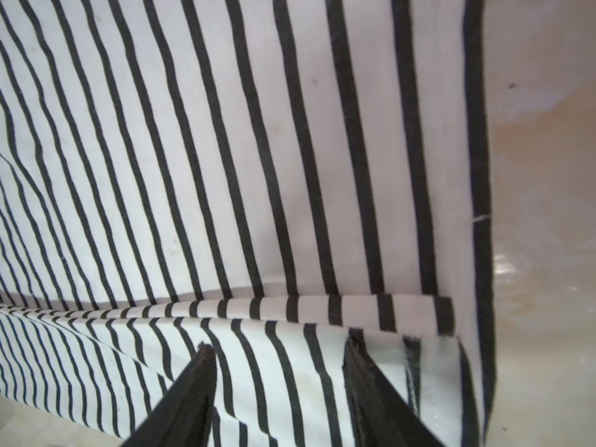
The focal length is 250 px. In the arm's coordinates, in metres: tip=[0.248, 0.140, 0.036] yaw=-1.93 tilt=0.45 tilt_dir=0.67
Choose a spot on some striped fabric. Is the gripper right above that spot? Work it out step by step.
Striped fabric: at (205, 171)
Spot straight below the gripper: (295, 320)
Offset right in the image: about -0.045 m
Offset up in the image: about 0.061 m
Image right, in the arm's axes = (cos(yaw), sin(yaw)) = (cos(-1.93), sin(-1.93)) = (-0.352, -0.936)
Image up, in the arm's axes = (-sin(yaw), cos(yaw)) = (0.936, -0.352)
Move = offset right * image right + offset up * image up = -0.045 * (-0.352, -0.936) + 0.061 * (0.936, -0.352) = (0.073, 0.021) m
New position = tip + move = (0.248, 0.140) + (0.073, 0.021) = (0.321, 0.161) m
Length of the move = sqrt(0.073^2 + 0.021^2) = 0.076 m
Lined up (within 0.02 m)? 0.076 >= 0.02, so no
